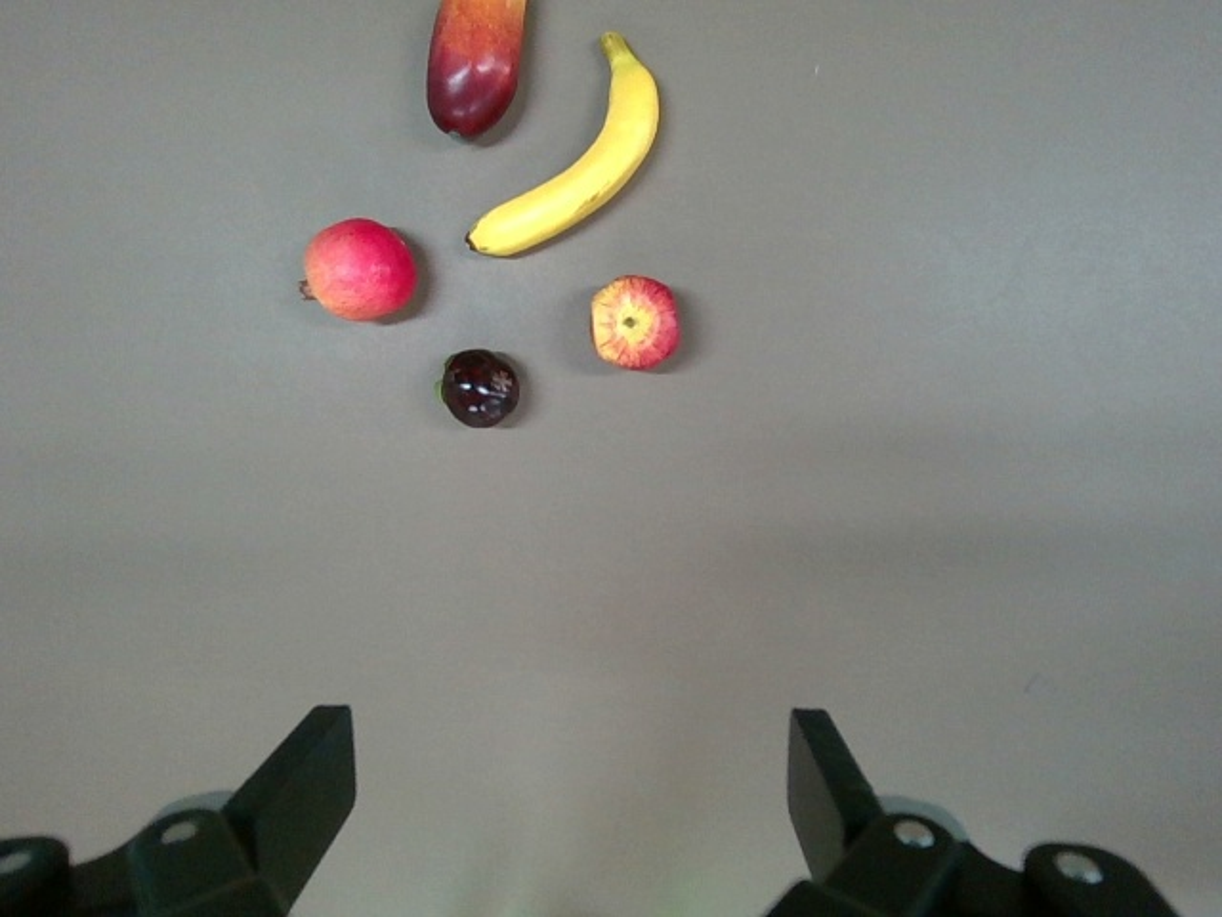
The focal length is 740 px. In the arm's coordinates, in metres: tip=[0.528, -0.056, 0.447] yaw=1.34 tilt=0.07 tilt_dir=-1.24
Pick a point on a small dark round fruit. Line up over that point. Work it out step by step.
Small dark round fruit: pixel (478, 386)
Where the gripper would land: (636, 474)
Gap right in the image ≈ -0.116 m
Gap up in the image ≈ 0.074 m
Image right, in the arm's axes = (cos(yaw), sin(yaw)) = (cos(1.34), sin(1.34)) = (0.229, 0.973)
Image up, in the arm's axes = (-sin(yaw), cos(yaw)) = (-0.973, 0.229)
Move = gap right × image right + gap up × image up = -0.116 × (0.229, 0.973) + 0.074 × (-0.973, 0.229) = (-0.099, -0.096) m
New position = tip + move = (0.528, -0.056) + (-0.099, -0.096) = (0.429, -0.152) m
Distance to move = √((-0.099)² + (-0.096)²) = 0.138 m
Already lined up (within 0.02 m)? 0.138 ≥ 0.02, so no
